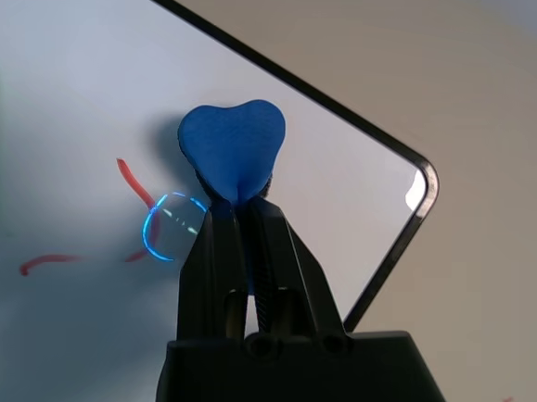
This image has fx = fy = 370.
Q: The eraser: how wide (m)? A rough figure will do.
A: approximately 0.03 m
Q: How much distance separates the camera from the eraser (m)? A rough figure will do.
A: approximately 0.13 m
